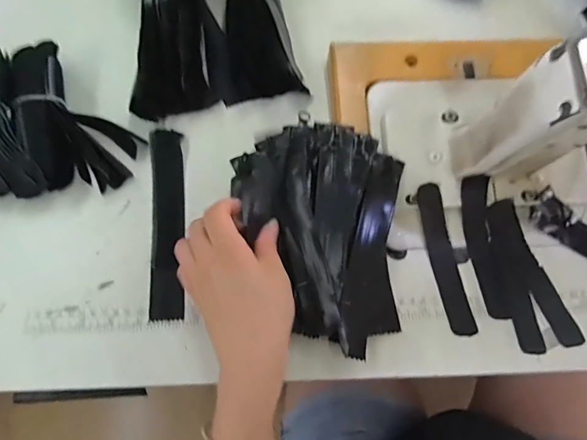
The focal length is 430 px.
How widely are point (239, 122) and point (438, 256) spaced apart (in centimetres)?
24.6

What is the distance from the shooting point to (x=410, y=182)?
0.421m

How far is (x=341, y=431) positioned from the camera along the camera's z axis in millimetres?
505

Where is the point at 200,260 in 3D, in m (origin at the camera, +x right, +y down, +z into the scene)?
(-0.075, 0.032, 0.345)

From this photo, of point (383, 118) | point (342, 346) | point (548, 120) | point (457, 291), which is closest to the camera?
point (548, 120)

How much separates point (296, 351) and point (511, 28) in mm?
466

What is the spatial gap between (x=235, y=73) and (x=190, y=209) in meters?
0.166

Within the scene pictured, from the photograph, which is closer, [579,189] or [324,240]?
[324,240]

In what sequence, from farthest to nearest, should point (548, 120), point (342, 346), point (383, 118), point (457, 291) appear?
1. point (383, 118)
2. point (457, 291)
3. point (342, 346)
4. point (548, 120)

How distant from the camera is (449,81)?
0.464 m

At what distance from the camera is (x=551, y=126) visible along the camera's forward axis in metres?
0.301

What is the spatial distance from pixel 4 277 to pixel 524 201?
0.498m

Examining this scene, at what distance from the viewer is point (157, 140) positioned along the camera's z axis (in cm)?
44.3

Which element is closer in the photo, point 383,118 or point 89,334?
point 89,334

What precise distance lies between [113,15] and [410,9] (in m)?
0.364

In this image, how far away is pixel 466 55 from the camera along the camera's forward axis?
0.463 metres

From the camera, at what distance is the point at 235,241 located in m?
0.338

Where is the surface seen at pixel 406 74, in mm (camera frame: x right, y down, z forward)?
(121, -156, 469)

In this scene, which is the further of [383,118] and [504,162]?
[383,118]

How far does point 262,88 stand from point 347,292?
246mm

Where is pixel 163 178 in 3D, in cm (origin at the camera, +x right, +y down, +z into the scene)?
(-13.2, -4.2, 43.3)

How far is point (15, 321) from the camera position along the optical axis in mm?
377

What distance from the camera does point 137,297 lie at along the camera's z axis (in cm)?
39.2
